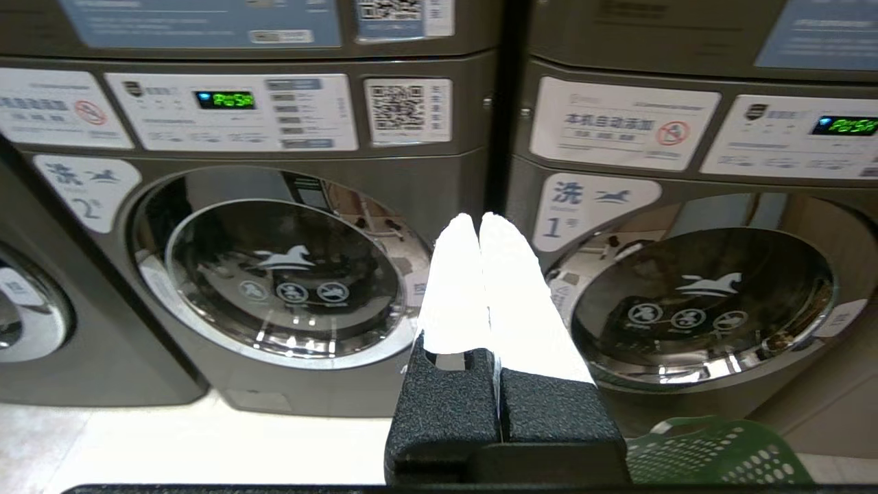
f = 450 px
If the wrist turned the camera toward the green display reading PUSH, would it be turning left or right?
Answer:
left
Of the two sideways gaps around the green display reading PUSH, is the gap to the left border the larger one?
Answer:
no
